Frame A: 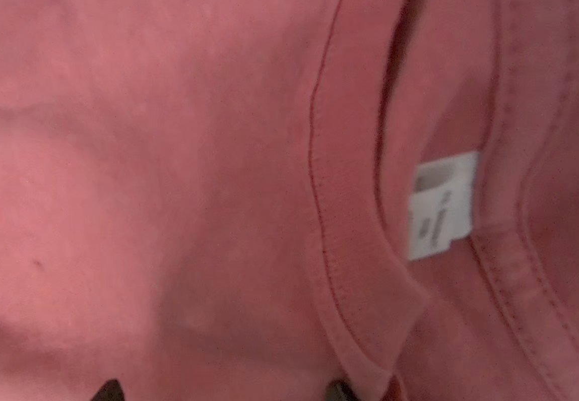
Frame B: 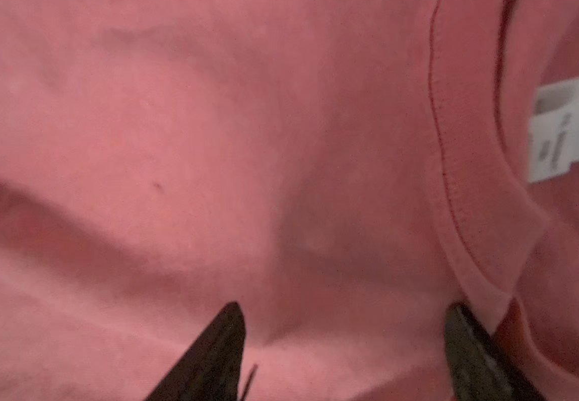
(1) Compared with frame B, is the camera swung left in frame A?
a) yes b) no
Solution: b
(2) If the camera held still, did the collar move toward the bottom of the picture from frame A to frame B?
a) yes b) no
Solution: b
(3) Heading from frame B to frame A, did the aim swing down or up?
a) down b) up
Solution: b
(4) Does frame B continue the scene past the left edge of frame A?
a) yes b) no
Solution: a
